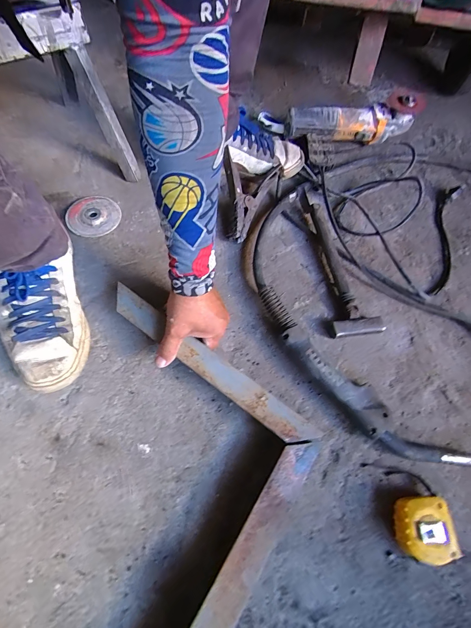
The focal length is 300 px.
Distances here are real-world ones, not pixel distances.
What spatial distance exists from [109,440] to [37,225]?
0.919ft

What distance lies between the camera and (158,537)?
35.9cm

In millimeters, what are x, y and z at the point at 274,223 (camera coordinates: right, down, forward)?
(75, -175, 591)

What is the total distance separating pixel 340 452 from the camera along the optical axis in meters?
0.41

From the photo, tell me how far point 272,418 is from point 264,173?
463mm

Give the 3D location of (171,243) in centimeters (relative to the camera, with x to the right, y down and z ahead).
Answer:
(-7.2, -8.0, 34.3)

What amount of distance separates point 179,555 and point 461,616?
12.71 inches

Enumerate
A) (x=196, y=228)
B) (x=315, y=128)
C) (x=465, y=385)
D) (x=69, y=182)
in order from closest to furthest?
(x=196, y=228) → (x=465, y=385) → (x=69, y=182) → (x=315, y=128)

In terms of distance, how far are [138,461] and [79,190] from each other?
0.50 metres

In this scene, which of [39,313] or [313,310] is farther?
[313,310]

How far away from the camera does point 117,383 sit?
43.3 cm

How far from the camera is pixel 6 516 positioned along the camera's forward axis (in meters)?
0.36

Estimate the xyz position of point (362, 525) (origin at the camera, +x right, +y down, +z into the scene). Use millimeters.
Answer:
(155, 259, 373)

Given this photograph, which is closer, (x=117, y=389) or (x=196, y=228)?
(x=196, y=228)

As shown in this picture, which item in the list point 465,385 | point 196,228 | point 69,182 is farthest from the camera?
point 69,182

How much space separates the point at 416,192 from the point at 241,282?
408 millimetres

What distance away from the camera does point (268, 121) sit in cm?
69.2

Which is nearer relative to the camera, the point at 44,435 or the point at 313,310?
the point at 44,435

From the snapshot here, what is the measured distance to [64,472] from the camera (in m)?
0.38

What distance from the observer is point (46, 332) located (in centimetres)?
40.4

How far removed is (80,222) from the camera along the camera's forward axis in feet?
1.78

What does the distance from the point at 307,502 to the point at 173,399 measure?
0.22 m

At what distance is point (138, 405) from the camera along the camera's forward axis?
42.2 centimetres
